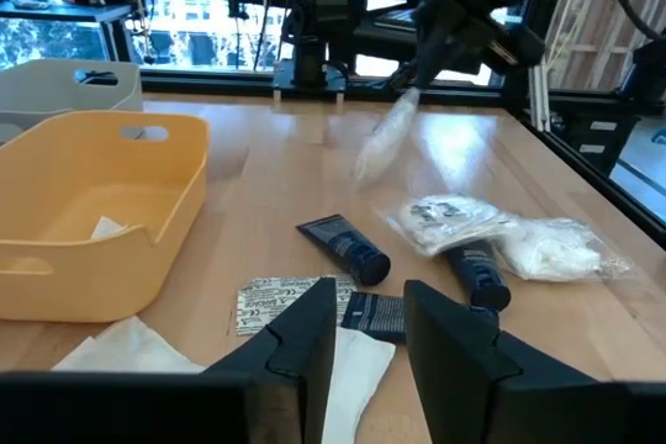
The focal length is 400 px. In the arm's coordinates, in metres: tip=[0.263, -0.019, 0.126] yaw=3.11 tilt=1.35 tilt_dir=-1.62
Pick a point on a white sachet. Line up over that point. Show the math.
White sachet: pixel (347, 370)
Spot straight below the gripper: below the picture
Gap right in the picture: about 0.009 m
Gap up in the picture: about 0.077 m
Picture right, in the arm's axes = (cos(yaw), sin(yaw)) = (cos(3.11), sin(3.11)) = (-1.000, 0.032)
Picture up, in the arm's axes = (-sin(yaw), cos(yaw)) = (-0.032, -1.000)
Move = gap right * picture right + gap up * picture up = 0.009 * (-1.000, 0.032) + 0.077 * (-0.032, -1.000) = (-0.011, -0.077) m
Goal = tip + move = (0.263, -0.019) + (-0.011, -0.077) = (0.252, -0.096) m
Distance to move = sqrt((-0.011)^2 + (-0.077)^2) = 0.078 m
Lined up to begin with (within 0.02 m)? 0.078 >= 0.02, so no
